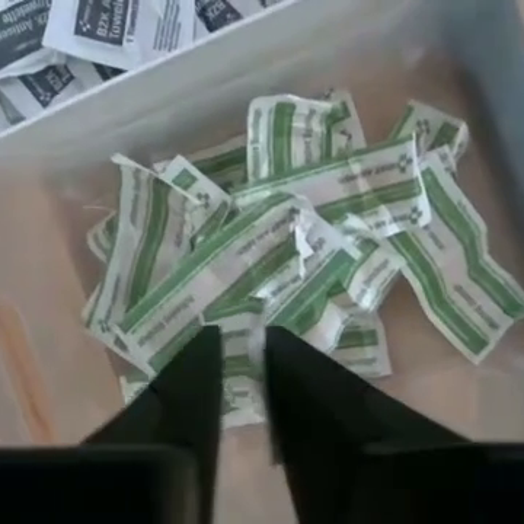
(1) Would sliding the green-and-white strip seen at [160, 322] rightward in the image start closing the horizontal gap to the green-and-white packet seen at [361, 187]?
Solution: yes
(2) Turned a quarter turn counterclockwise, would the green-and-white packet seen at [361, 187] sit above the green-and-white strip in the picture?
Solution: yes
